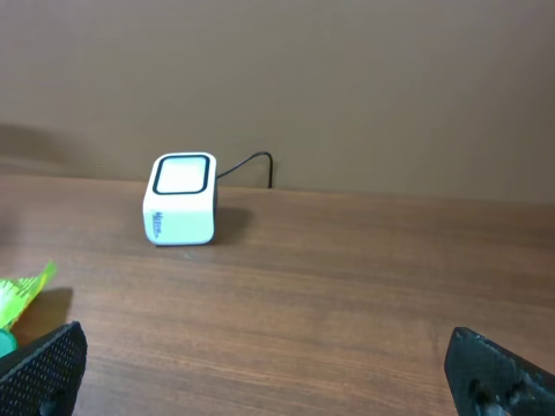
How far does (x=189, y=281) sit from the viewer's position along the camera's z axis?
0.416 meters

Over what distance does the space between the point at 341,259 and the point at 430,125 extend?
25.7 centimetres

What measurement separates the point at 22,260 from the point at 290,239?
13.34 inches

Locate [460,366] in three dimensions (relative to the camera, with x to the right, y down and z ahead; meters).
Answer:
(0.043, 0.037, 0.089)

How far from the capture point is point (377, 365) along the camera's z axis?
311 mm

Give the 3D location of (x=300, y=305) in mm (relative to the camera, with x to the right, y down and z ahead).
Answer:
(23, 98, 378)

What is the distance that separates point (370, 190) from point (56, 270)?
18.29 inches

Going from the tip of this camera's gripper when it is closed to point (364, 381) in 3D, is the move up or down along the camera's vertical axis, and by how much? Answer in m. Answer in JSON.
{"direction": "down", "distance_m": 0.103}

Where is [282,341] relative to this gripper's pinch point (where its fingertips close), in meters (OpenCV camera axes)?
(0.008, 0.085, 0.241)

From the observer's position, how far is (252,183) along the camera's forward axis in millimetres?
647

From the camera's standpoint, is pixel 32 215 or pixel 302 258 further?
pixel 32 215

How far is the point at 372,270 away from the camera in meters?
0.430

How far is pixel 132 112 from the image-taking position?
2.053 feet

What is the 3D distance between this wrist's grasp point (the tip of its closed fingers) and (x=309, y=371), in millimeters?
235

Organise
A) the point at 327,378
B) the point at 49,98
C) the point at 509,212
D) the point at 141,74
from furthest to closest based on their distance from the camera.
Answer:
the point at 49,98, the point at 141,74, the point at 509,212, the point at 327,378

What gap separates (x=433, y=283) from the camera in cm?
40.7

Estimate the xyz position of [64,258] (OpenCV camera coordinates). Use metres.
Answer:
(-0.268, 0.063, 0.460)

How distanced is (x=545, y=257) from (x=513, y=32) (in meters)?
0.284

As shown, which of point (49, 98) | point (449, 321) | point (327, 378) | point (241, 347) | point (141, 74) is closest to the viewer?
point (327, 378)

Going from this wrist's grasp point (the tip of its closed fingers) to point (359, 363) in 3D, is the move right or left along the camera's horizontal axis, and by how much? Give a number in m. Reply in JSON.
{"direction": "right", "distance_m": 0.071}

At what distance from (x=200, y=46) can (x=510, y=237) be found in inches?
19.88

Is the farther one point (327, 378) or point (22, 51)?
point (22, 51)

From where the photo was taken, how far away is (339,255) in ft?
1.501

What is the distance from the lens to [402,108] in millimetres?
549

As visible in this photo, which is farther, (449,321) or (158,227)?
(158,227)

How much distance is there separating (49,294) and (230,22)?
42.5cm

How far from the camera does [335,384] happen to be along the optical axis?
0.968 feet
